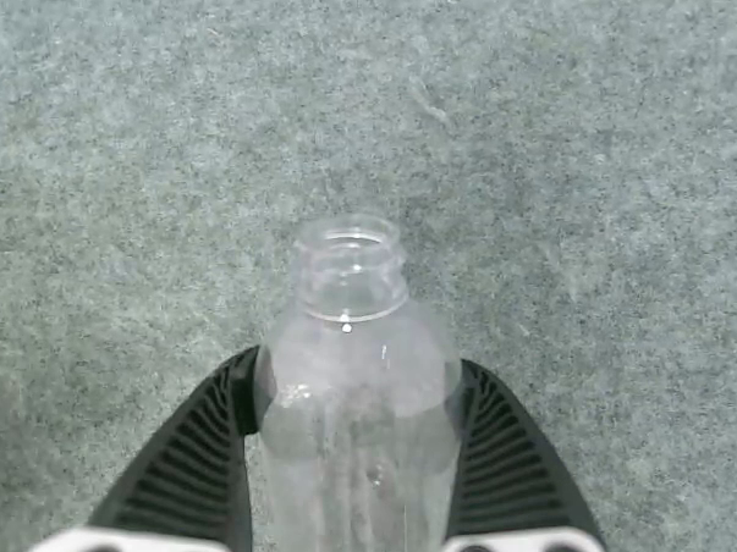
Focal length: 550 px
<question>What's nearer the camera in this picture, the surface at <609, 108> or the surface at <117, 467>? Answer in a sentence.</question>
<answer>It's the surface at <117, 467>.</answer>
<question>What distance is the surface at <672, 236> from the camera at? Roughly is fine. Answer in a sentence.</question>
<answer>I'd say 26 centimeters.</answer>
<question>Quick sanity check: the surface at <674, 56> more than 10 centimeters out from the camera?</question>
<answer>yes</answer>
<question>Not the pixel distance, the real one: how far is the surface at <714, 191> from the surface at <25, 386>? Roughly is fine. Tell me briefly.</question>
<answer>approx 33 centimeters</answer>
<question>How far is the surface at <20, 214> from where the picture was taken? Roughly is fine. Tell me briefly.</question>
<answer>Maybe 26 centimeters.</answer>
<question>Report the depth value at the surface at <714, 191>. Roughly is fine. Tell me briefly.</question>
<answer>Approximately 26 centimeters.</answer>
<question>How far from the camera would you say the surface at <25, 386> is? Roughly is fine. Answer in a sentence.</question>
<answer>It's roughly 24 centimeters from the lens.</answer>
